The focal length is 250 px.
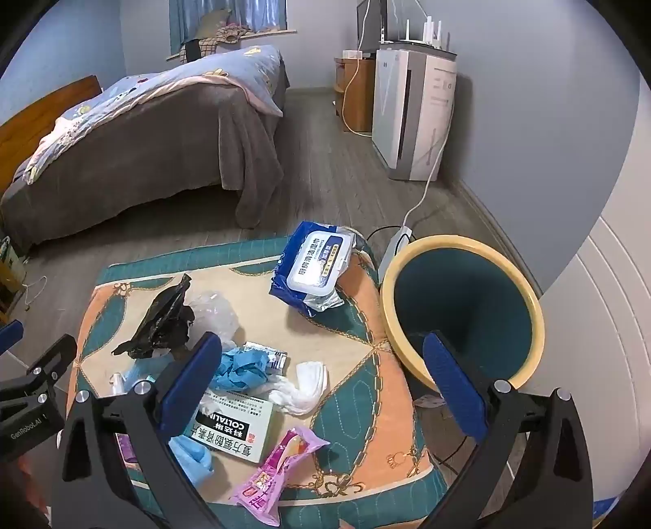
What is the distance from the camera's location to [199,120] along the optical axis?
0.567m

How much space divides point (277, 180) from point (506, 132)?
2.700 feet

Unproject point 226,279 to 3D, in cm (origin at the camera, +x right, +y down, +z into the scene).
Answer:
(-14.3, 1.9, 35.5)

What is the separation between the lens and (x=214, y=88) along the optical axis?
20.95 inches

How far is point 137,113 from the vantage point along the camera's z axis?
0.521 m

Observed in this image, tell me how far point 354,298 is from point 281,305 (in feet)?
0.318

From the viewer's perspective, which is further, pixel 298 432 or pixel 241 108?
pixel 241 108

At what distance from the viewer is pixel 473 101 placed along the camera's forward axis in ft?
2.186

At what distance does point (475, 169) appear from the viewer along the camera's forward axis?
0.778 m

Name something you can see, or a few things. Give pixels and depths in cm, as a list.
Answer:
- blue wet-wipe pack (313,269): 31.3 cm

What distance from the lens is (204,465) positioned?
0.165 meters

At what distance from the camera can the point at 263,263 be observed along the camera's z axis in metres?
0.368

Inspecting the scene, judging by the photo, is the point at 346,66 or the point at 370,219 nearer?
the point at 370,219

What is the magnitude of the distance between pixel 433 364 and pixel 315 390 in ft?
0.580

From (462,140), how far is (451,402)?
3.500 ft

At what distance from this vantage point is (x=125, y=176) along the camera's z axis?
2.123 ft

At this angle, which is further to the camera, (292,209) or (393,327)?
(292,209)

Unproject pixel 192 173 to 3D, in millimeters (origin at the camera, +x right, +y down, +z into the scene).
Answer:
(-409, -292, 675)
